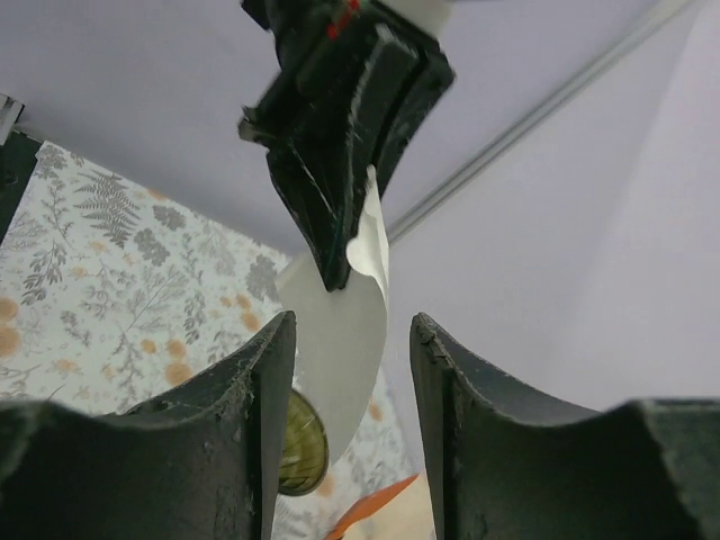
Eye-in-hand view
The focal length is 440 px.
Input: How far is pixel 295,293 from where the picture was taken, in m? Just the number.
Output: 0.257
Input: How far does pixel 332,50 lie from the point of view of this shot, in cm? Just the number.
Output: 19.3
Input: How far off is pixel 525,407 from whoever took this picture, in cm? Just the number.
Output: 7.2
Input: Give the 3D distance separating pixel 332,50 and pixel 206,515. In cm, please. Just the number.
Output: 18.6
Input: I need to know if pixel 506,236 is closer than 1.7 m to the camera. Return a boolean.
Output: True
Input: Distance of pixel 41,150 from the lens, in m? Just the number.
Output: 0.647
